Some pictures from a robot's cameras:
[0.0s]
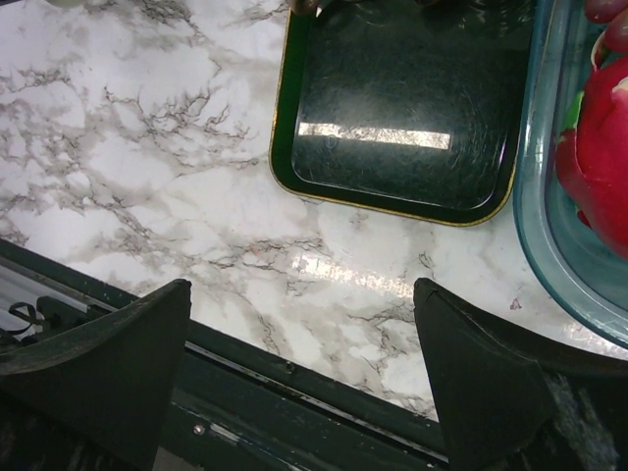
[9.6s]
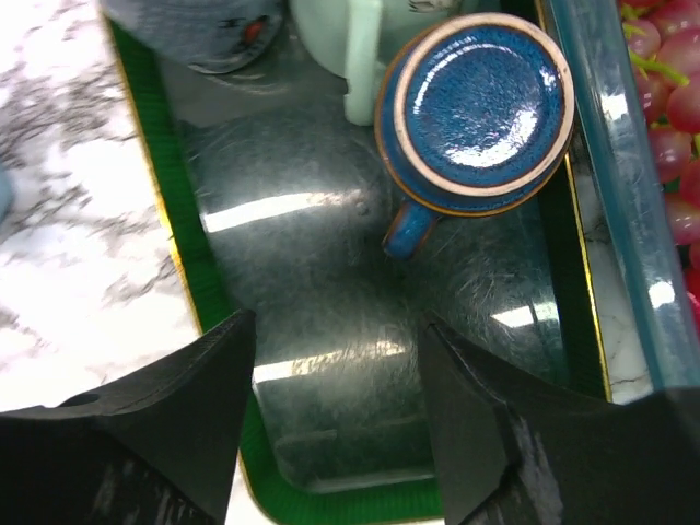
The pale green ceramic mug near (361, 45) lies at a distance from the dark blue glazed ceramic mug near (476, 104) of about 6 centimetres.
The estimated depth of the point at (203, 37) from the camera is 17 centimetres.
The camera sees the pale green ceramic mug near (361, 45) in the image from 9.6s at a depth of 15 centimetres.
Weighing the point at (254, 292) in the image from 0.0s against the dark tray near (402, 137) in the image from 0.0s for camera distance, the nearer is the dark tray near (402, 137) in the image from 0.0s.
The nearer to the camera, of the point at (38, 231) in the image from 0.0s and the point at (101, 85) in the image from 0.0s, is the point at (101, 85) in the image from 0.0s.
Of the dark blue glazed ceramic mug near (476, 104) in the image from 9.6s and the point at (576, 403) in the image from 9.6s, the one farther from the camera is the dark blue glazed ceramic mug near (476, 104) in the image from 9.6s.
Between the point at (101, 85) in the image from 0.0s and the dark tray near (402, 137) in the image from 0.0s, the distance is 35 centimetres.
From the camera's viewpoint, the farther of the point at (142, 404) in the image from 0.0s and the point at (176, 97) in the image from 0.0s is the point at (176, 97) in the image from 0.0s.
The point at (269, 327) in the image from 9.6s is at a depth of 23 centimetres.
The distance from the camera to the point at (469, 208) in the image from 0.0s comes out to 27 centimetres.
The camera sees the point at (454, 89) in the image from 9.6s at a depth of 12 centimetres.
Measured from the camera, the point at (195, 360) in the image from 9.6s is 10 centimetres away.
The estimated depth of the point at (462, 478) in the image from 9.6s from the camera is 9 centimetres.
